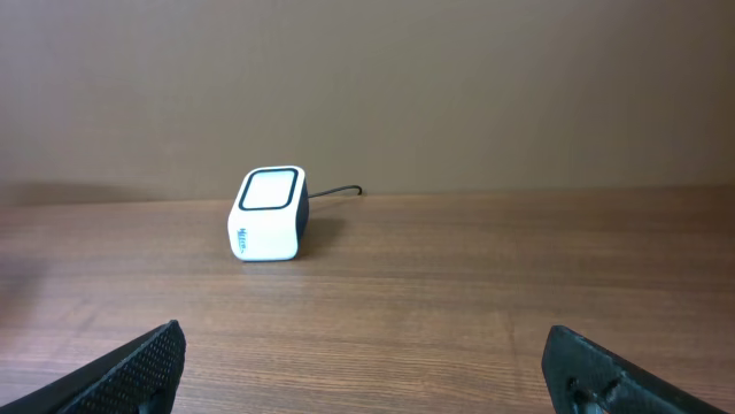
the surface at (380, 177) depth from viewpoint: 0.63 m
depth to the surface at (353, 359): 0.33 m
estimated 3D distance, the surface at (389, 367) to the surface at (353, 359): 0.03 m
the surface at (207, 362) observed depth: 0.34 m
